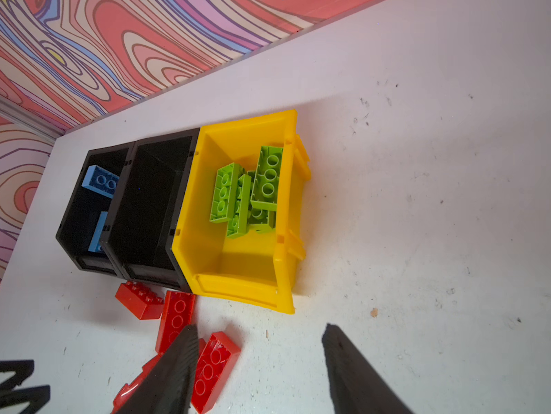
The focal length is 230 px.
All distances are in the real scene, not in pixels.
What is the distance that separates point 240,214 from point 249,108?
20.4 centimetres

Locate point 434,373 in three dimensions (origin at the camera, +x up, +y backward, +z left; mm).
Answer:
(-126, -197, -129)

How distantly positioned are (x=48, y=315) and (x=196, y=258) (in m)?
0.368

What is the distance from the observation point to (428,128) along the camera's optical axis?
10.46 inches

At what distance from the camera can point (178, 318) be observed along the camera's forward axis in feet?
0.923

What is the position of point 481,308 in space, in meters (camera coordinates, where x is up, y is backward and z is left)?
(-0.078, -0.201, -0.168)

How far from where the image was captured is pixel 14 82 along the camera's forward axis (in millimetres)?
520

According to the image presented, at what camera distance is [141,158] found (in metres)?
0.326

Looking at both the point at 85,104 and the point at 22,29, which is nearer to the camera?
the point at 22,29

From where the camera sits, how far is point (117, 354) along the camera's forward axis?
0.310 metres

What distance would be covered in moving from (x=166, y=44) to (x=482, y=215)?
1.776 ft

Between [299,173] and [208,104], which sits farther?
[208,104]

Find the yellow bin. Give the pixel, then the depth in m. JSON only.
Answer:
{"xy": [244, 286], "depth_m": 0.233}

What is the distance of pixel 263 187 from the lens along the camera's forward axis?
248 mm

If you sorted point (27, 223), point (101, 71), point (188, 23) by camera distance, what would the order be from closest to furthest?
point (188, 23), point (101, 71), point (27, 223)

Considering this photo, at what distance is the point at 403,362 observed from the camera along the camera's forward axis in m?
0.206

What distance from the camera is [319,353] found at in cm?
23.0

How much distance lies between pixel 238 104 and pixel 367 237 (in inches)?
11.39
